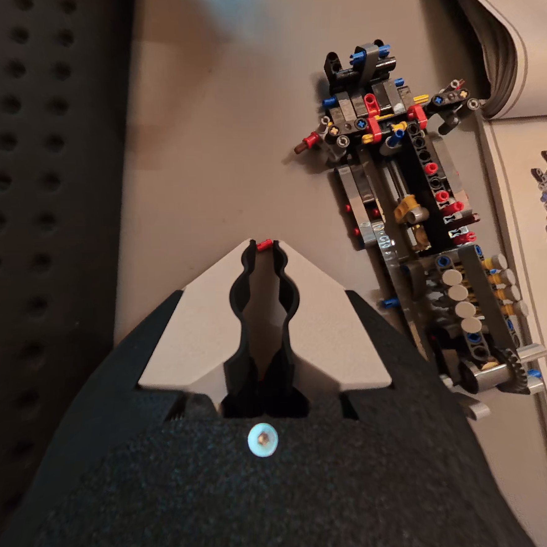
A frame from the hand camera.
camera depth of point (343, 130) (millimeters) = 142
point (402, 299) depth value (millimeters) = 151
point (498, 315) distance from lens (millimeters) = 129
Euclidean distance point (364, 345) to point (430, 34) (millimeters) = 245
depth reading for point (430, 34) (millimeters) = 185
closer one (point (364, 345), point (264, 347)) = point (364, 345)
